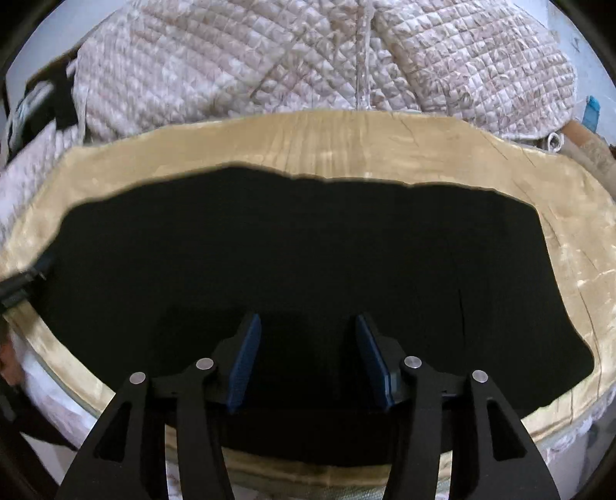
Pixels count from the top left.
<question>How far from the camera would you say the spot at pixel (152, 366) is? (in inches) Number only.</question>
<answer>4.6</answer>
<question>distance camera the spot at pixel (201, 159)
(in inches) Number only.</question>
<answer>10.7</answer>
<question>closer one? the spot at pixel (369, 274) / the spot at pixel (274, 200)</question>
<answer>spot at pixel (369, 274)</answer>
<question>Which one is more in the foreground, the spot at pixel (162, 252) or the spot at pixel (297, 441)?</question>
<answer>spot at pixel (297, 441)</answer>
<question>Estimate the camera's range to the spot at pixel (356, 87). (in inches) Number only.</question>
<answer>14.5</answer>
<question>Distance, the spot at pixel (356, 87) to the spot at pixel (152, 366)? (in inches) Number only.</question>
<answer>20.3</answer>
